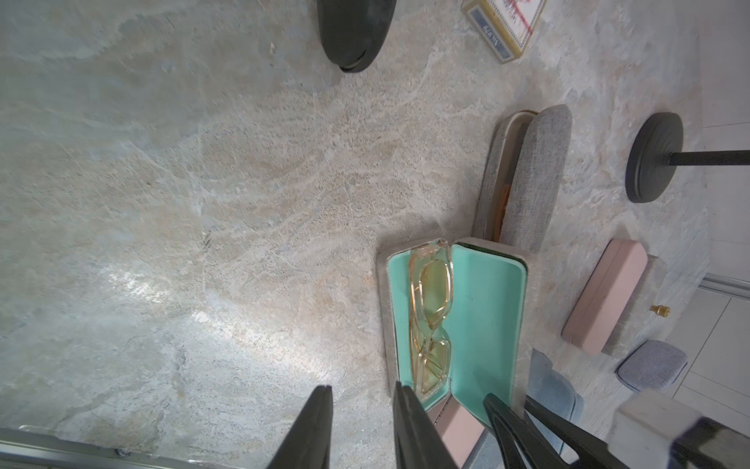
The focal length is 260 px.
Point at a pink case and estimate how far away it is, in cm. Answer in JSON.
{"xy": [621, 266], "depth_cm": 36.3}
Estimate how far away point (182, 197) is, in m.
0.152
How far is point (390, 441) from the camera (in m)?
0.280
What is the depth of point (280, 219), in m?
0.179
